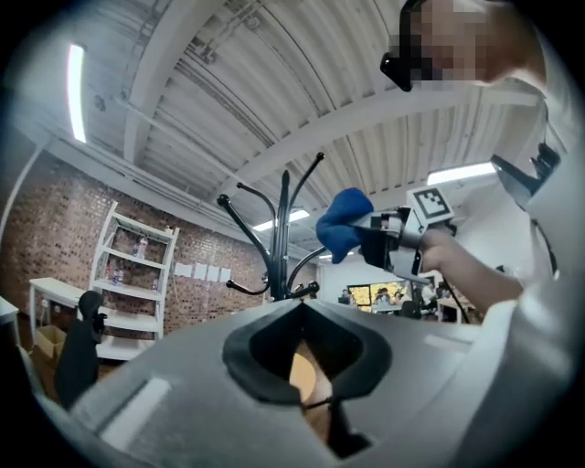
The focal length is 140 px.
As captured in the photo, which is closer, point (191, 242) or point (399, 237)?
point (399, 237)

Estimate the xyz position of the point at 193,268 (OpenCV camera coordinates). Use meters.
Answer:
(-1.807, 0.619, 2.044)

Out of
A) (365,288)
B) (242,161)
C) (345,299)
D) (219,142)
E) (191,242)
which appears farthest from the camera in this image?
(365,288)

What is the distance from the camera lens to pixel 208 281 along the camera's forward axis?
2221 mm

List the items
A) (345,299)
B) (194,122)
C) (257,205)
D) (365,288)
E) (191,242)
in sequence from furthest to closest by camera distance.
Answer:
(365,288)
(345,299)
(257,205)
(191,242)
(194,122)

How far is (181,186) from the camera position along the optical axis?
6.791 ft

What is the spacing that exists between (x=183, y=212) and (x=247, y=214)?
1.345 m

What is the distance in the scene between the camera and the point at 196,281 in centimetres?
202.9

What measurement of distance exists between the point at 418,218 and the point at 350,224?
102 millimetres

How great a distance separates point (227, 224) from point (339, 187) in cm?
223.5

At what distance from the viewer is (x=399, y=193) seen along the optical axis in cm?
198.5

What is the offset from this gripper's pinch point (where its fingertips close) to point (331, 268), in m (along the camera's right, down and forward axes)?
(1.339, 1.325, 5.083)

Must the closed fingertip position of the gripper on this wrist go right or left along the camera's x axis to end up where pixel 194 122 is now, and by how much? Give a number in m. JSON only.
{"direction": "left", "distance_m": 1.165}

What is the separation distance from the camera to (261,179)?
2.037 meters

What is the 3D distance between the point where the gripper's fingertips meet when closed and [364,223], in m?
0.155

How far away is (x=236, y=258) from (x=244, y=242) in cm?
43.4

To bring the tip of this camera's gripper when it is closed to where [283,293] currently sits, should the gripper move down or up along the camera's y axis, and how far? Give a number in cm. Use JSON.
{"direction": "down", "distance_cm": 7.4}

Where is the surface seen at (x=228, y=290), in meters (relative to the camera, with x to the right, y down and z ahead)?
(-1.378, 1.153, 2.487)

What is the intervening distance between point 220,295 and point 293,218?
2.035 meters

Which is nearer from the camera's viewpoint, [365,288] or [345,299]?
[345,299]

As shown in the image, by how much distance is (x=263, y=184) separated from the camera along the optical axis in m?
2.136

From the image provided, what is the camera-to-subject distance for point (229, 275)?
261.3 cm

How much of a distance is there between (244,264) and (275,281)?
2.995 meters

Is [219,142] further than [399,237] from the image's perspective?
Yes

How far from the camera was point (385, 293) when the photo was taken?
9.628ft

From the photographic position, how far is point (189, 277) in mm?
1950

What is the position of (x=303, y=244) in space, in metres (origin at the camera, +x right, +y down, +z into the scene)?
(0.196, 0.360, 4.264)
